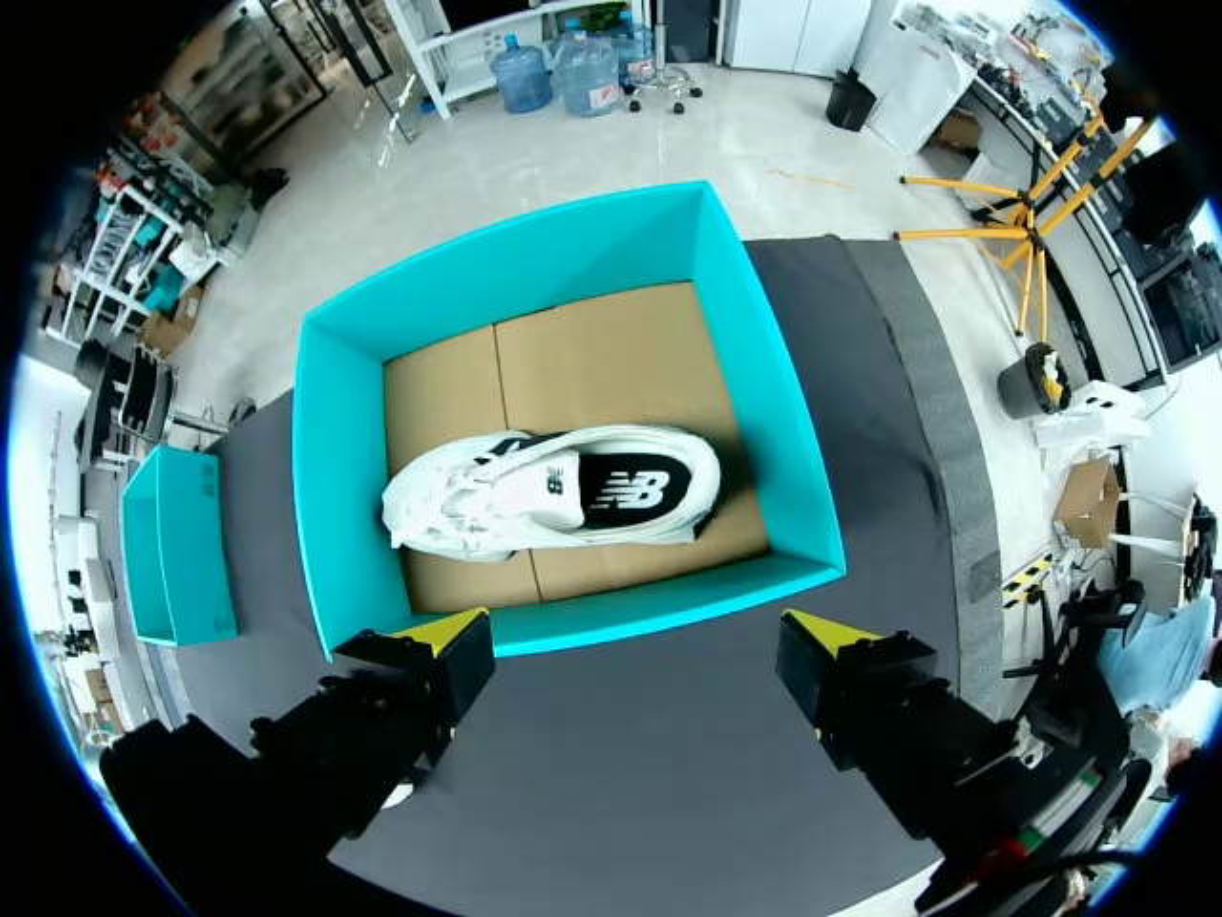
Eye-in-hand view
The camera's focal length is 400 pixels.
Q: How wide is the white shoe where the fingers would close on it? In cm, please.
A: 7.5 centimeters.
